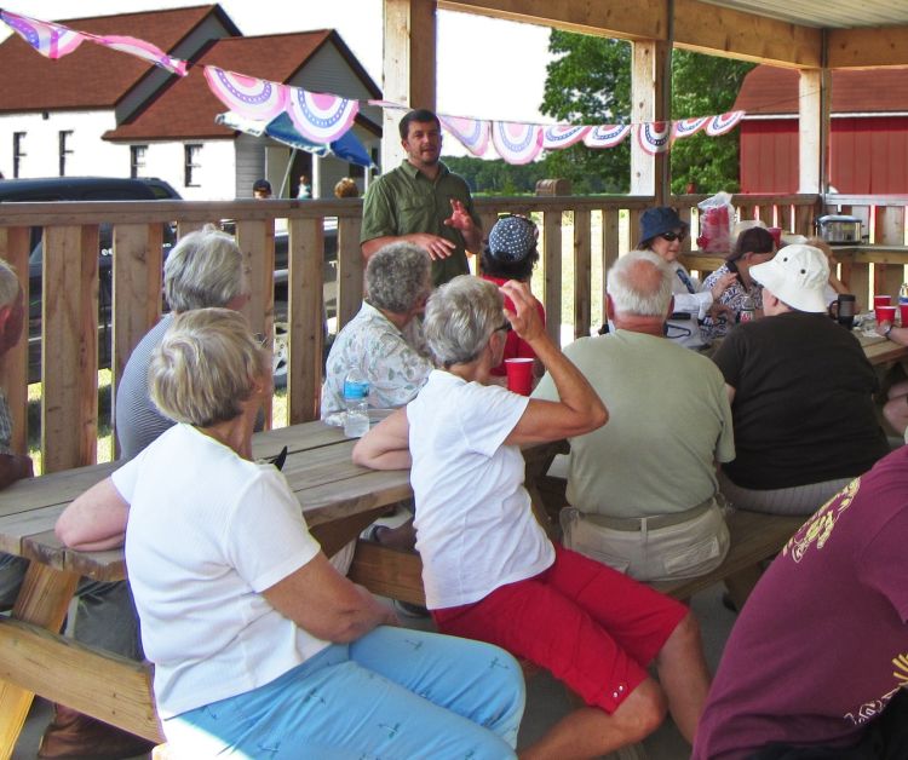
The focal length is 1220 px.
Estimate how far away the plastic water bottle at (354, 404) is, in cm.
353.5
